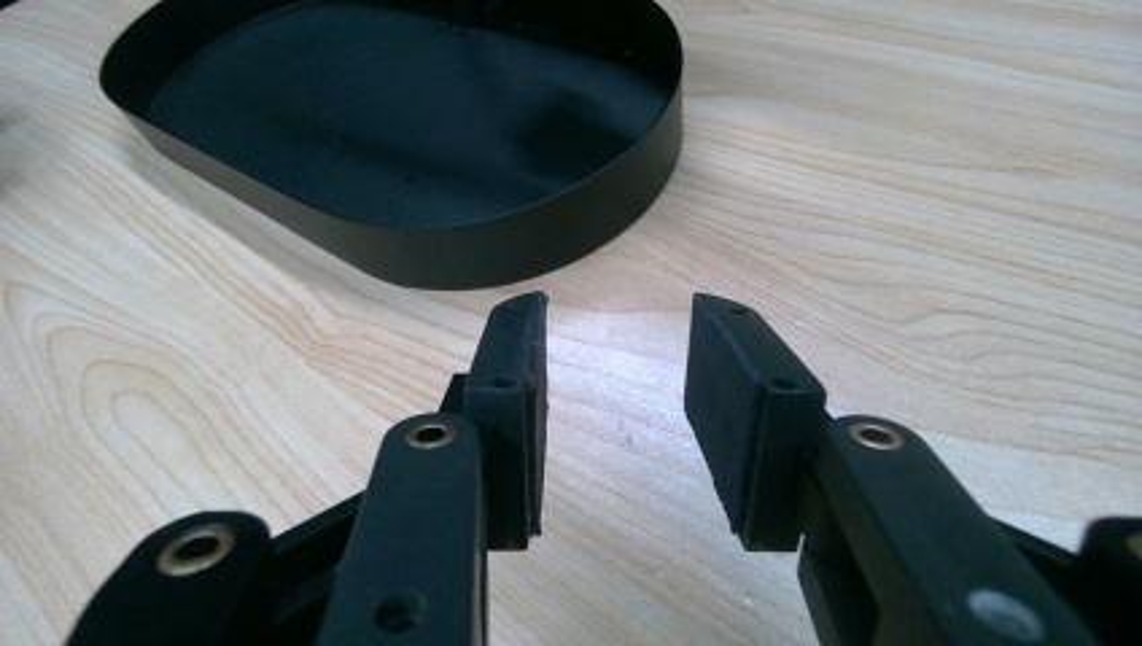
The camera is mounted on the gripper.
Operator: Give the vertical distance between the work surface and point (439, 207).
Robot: 0 inches
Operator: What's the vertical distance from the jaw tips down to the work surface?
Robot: 2 inches
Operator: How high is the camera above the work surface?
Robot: 6 inches
